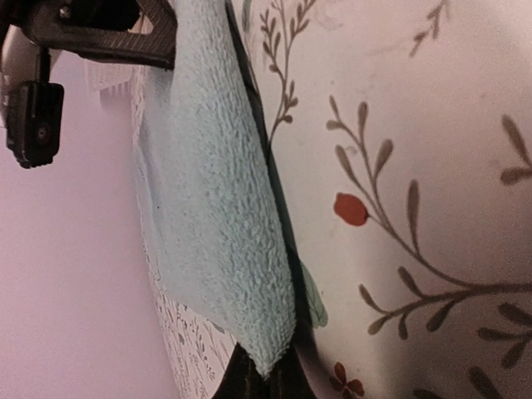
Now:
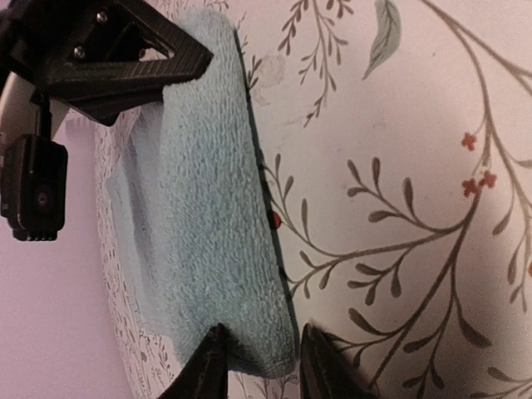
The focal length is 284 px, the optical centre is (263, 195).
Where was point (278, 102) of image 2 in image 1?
[357, 21]
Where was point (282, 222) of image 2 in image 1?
[369, 216]
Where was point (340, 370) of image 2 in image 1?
on the gripper
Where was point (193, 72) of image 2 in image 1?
moved
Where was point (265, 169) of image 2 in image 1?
[340, 127]
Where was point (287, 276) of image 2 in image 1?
[372, 300]
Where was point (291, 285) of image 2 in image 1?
[377, 315]
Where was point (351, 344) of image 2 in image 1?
out of view
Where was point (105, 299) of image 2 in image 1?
[145, 272]
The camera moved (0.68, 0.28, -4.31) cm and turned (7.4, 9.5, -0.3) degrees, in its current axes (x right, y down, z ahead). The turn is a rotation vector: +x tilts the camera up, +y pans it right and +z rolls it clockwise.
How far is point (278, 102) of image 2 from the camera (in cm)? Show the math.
Same point in image 1: (357, 21)
Lens distortion: too large to triangulate
Depth ≈ 10.7 cm
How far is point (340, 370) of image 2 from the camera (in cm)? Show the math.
Same point in image 1: it moves with the camera, so can't triangulate
Depth ≈ 6.4 cm
